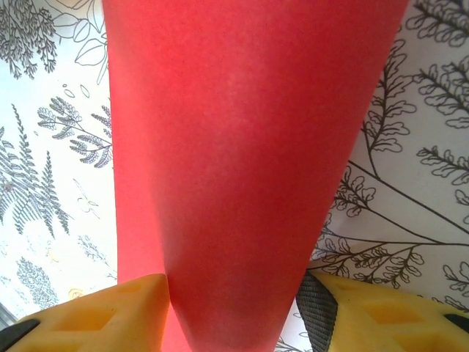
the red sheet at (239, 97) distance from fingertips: 61 millimeters
